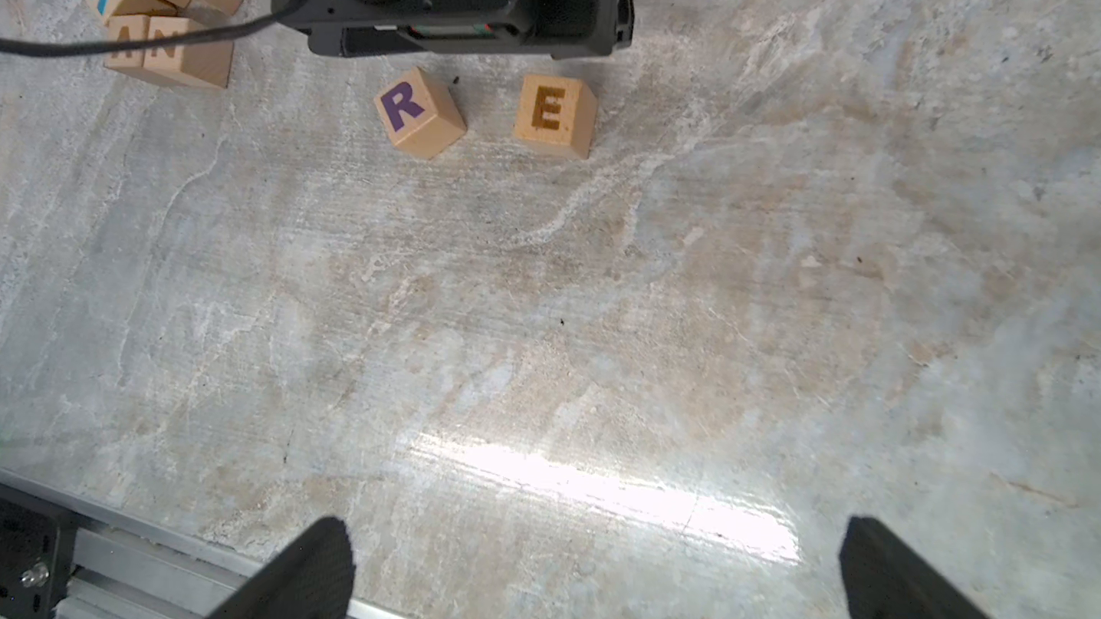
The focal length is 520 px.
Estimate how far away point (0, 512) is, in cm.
34.6
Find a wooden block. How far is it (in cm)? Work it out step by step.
Position in the image: (420, 118)
Endpoints: (388, 137), (449, 94)
Apparent span = sqrt((449 - 388)**2 + (137 - 94)**2) = 75 px
Actual span ~ 3.7 cm
Depth = focal length * actual span / apparent span = 520 * 3.7 / 75 = 25.7 cm
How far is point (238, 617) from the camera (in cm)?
7.0
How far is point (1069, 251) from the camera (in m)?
0.21
